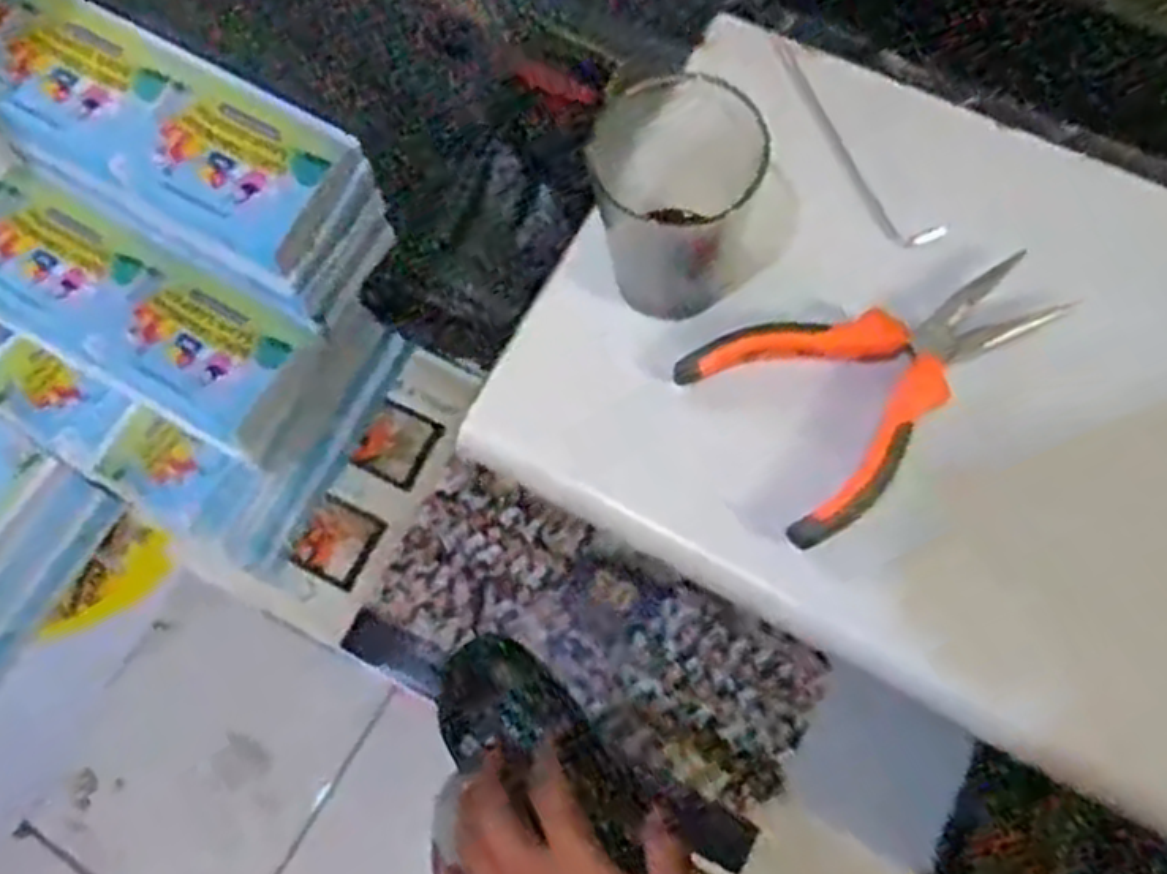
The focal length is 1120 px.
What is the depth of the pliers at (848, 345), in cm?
45.7
